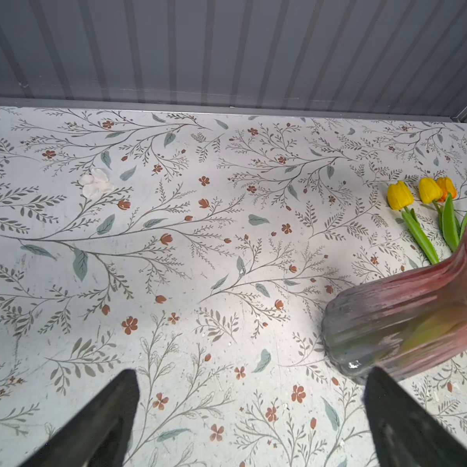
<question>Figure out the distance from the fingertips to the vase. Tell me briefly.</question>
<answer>177 millimeters from the fingertips.</answer>
